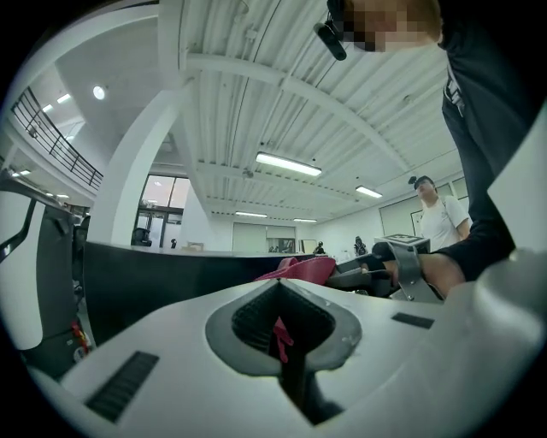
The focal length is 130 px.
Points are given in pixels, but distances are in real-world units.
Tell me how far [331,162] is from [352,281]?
2.881 metres

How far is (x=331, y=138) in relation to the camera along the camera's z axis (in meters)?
1.897

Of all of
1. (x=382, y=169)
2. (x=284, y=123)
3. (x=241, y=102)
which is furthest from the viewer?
(x=382, y=169)

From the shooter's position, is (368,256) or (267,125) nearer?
(368,256)

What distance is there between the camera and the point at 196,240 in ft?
16.977

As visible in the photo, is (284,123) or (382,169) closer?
(284,123)

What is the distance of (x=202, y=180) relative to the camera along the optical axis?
2.966 metres

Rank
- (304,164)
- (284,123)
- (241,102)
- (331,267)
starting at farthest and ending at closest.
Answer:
(304,164), (284,123), (241,102), (331,267)

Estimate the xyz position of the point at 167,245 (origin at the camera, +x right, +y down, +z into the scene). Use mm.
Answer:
(-4858, 1380, 4647)

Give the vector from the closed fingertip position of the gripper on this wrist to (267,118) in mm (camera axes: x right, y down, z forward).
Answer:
(-140, -1415, 1459)

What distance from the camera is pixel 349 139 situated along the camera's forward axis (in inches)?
74.19

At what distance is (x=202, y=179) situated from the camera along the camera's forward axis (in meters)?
2.913

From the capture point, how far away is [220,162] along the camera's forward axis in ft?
8.203

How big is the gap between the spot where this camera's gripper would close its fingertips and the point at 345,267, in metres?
0.087

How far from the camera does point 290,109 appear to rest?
1446 mm

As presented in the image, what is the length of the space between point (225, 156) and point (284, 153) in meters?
1.163

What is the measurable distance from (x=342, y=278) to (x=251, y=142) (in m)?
2.358

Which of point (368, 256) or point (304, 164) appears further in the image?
point (304, 164)

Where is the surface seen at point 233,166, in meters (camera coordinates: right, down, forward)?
(-0.926, -1.057, 2.630)

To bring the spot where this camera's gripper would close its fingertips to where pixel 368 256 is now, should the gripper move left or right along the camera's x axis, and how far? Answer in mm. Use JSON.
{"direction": "right", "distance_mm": 113}

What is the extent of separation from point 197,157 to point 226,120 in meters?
1.074

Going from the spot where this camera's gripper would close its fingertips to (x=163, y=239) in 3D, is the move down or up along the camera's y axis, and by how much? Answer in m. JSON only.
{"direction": "down", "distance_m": 1.068}

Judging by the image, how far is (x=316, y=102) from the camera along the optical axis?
119.0 centimetres

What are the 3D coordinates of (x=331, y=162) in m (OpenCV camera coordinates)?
(1.152, -1.114, 2.488)

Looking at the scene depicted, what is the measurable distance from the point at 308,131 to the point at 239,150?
1257mm

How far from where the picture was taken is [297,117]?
1.571 m

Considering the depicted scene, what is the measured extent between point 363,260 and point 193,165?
9.173 feet
